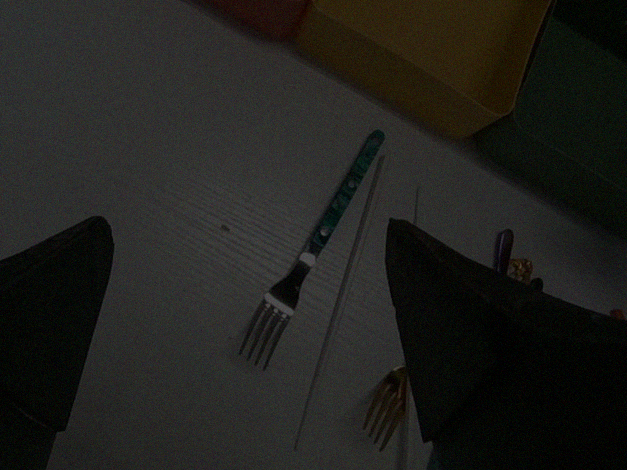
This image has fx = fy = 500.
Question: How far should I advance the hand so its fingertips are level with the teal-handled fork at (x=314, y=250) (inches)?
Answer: 4.4

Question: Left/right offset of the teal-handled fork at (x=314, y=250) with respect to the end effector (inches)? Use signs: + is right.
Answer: 1.7

